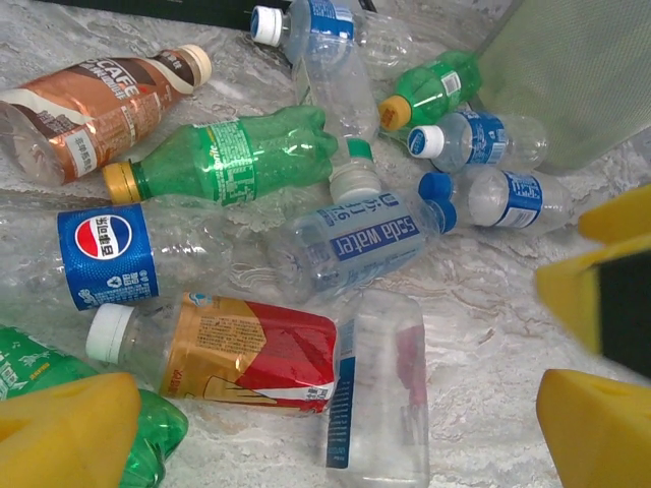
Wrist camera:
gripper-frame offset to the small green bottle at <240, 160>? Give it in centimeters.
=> left by 6.3, up by 0.8 and forward by 19.3
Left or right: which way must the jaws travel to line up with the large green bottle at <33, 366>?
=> left
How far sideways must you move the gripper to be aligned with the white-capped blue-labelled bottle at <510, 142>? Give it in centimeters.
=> right by 17.7
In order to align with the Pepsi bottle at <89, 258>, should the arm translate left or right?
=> left
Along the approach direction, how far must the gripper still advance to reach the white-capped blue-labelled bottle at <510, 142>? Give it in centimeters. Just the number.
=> 34.0
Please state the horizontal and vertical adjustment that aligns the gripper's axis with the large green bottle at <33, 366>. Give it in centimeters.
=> left by 13.2 and down by 5.1
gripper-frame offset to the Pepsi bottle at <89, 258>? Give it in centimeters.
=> left by 12.5, down by 2.1 and forward by 10.8
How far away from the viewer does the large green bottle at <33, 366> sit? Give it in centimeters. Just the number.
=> 17.2
